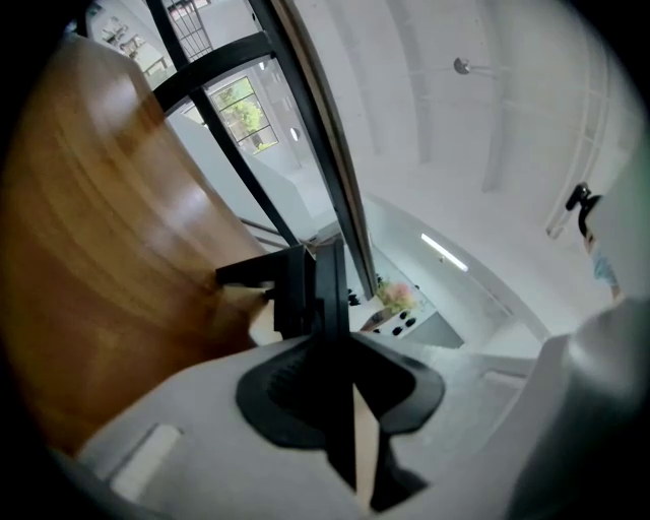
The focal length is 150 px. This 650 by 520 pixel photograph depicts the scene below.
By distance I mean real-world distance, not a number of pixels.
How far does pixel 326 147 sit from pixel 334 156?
0.098 feet

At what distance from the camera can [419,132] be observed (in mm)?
2482

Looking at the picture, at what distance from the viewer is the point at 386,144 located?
3.352m

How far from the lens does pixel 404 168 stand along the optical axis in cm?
293.3

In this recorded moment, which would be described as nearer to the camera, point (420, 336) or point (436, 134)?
point (436, 134)

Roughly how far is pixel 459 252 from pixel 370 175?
2556 mm

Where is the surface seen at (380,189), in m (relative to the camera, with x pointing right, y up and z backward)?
(1.003, 1.388, -2.806)

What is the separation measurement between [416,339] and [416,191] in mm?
3373

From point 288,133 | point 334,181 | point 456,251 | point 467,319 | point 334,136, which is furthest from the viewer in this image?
point 288,133

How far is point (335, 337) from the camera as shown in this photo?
0.097 meters

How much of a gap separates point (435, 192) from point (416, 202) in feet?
1.467

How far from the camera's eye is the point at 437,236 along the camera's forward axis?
1.884 metres

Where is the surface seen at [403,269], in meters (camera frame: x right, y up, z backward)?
(2.004, -0.282, -3.915)

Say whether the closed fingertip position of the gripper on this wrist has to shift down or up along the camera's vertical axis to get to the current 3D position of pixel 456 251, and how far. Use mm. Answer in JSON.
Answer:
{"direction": "up", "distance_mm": 157}

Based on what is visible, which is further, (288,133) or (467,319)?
(288,133)

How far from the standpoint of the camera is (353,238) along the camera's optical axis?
54.8 cm

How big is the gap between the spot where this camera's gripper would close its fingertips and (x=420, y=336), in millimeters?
4294

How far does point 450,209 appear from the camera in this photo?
75.99 inches

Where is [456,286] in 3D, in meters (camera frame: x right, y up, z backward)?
(3.160, -0.691, -3.158)

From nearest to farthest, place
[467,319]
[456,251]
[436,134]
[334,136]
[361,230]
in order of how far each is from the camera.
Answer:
[334,136] < [361,230] < [456,251] < [436,134] < [467,319]

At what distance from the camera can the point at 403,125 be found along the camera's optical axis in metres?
2.611

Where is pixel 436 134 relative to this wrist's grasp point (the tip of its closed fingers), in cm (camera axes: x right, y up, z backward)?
(215.4, 259.4, -210.8)

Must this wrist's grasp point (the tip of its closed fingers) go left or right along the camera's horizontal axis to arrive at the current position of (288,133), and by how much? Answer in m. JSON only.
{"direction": "left", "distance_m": 1.400}

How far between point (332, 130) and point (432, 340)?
439.5cm

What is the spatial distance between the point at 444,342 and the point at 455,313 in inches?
30.26

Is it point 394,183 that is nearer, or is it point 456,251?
point 456,251

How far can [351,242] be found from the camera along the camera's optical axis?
56.7 centimetres
